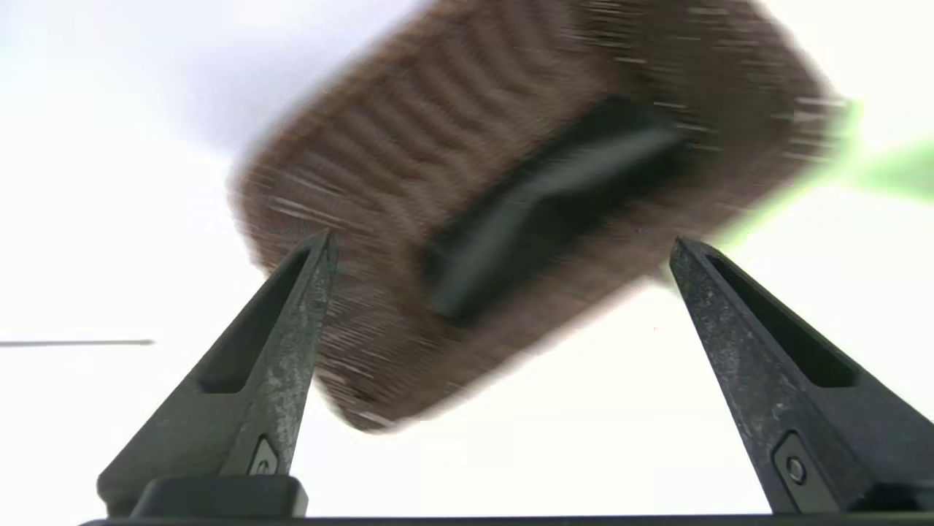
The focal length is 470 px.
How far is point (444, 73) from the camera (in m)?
0.307
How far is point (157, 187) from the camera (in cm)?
32.1
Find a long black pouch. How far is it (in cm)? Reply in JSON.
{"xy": [547, 204], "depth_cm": 30.2}
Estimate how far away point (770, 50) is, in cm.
21.5
